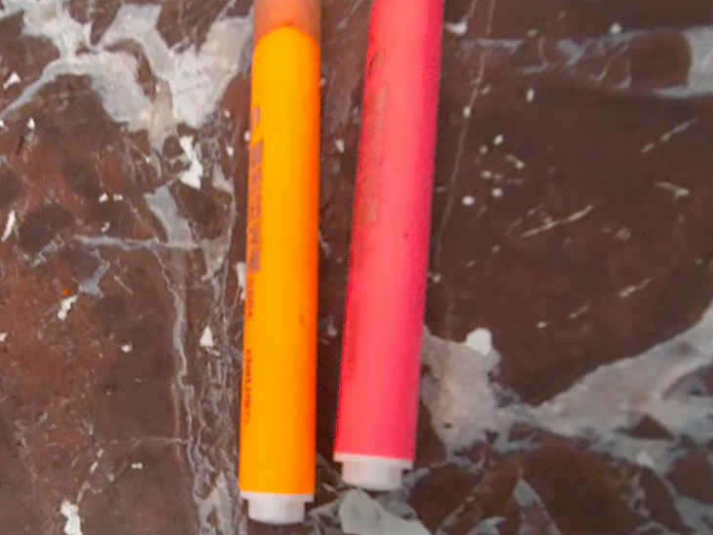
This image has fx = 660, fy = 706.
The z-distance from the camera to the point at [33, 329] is 15 centimeters.
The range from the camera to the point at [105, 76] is 17 centimeters.
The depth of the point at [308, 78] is 15 centimeters.
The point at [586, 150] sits 16 centimeters from the camera.
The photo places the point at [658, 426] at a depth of 14 centimeters.
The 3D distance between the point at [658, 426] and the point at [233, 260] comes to 9 centimeters.
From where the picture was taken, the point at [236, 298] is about 15 centimeters away.
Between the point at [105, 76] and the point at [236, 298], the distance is 7 centimeters.
